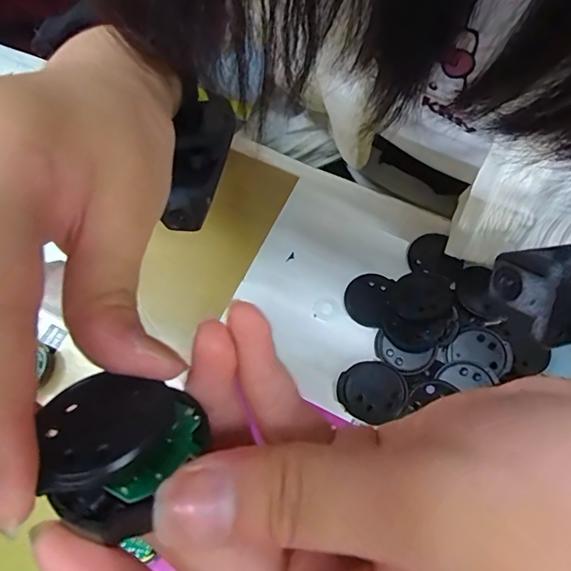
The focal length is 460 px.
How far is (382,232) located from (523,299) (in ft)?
0.40

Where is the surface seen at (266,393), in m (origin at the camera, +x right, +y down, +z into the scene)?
(-0.004, 0.025, 0.105)

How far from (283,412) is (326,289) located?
0.15 meters

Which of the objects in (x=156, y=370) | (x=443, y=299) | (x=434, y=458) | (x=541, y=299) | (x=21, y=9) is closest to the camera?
(x=434, y=458)

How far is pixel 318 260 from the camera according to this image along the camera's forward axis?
26.1 cm

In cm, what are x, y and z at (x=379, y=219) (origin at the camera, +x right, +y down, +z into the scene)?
(5.5, -3.9, 26.9)

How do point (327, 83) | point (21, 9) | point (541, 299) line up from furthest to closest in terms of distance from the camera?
1. point (21, 9)
2. point (327, 83)
3. point (541, 299)

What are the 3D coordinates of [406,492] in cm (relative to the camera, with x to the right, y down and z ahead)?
(1.9, 3.3, 7.3)

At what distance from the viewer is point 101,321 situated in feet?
0.33

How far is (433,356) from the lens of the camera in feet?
0.76

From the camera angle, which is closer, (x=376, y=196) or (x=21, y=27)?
(x=376, y=196)

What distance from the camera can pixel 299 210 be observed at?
27.0 centimetres

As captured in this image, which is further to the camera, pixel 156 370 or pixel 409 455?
pixel 156 370

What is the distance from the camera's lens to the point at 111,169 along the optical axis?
11.0cm

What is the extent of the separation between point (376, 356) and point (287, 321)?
51 millimetres

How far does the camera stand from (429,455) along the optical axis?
0.07 metres

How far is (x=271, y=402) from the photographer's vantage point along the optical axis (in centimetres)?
10.5

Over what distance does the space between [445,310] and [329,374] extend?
0.224 ft

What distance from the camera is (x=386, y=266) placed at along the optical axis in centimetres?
25.5

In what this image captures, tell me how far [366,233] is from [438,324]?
0.07 meters

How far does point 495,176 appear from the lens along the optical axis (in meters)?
0.18
